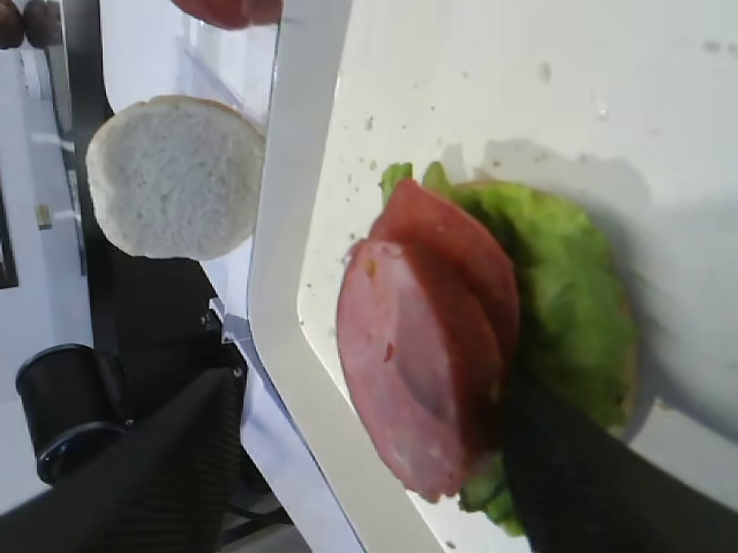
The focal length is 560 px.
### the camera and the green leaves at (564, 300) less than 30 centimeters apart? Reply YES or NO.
YES.

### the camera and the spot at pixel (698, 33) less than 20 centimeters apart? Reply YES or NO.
YES.

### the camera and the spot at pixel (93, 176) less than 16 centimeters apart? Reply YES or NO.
NO.

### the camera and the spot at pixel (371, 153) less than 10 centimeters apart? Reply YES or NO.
NO.

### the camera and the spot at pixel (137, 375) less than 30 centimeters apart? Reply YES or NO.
NO.

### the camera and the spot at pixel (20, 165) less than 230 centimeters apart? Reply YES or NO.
YES.

